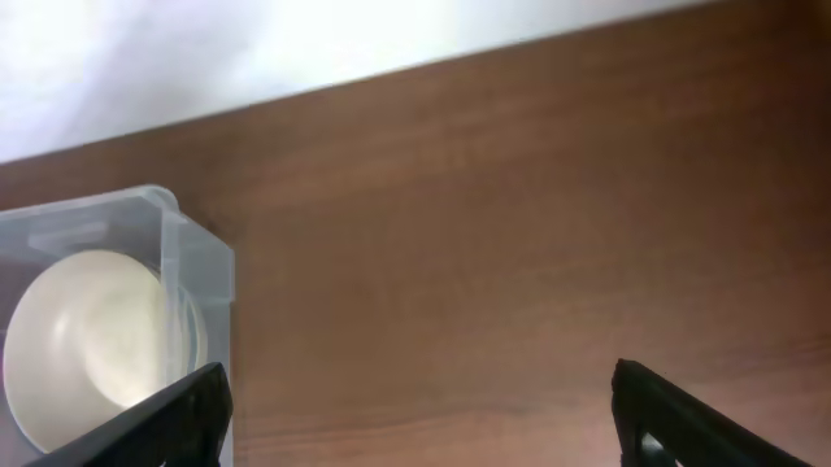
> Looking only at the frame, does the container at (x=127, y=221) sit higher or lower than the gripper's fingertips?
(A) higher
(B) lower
(A) higher
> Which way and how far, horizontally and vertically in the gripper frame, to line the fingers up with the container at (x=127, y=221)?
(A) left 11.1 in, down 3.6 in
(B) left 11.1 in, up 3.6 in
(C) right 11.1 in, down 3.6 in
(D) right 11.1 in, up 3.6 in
(A) left 11.1 in, down 3.6 in
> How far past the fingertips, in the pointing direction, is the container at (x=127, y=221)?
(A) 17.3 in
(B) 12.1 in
(B) 12.1 in
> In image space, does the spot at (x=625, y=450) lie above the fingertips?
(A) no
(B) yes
(A) no
